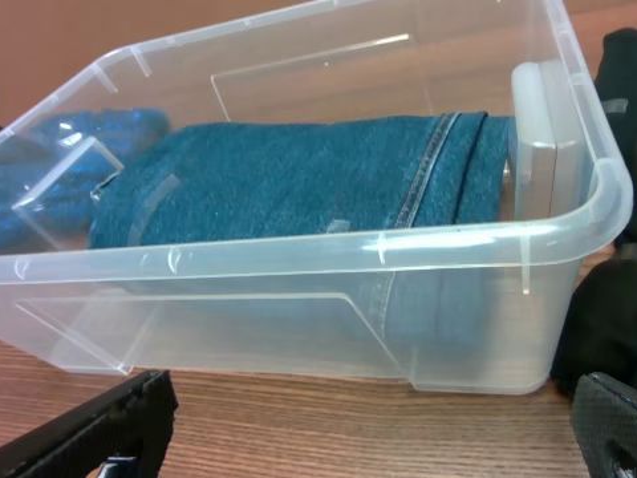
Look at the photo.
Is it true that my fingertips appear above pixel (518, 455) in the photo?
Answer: Yes
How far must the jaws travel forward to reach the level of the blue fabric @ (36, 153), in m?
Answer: 0.278 m
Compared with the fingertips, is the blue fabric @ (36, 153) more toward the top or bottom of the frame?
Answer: Top
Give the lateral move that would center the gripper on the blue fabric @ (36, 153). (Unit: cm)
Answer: Left: 28.2 cm
